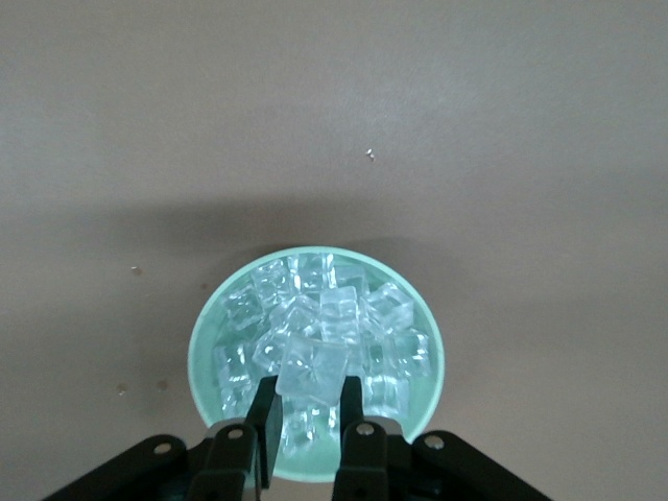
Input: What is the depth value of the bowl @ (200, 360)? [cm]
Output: 21.6 centimetres
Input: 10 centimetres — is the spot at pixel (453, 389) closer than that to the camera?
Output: no
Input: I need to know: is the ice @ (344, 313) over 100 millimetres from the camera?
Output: yes
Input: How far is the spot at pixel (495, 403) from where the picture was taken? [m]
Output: 0.277 metres
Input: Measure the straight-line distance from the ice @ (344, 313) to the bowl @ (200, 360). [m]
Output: 0.081 metres
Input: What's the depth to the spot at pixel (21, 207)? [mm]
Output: 247 millimetres
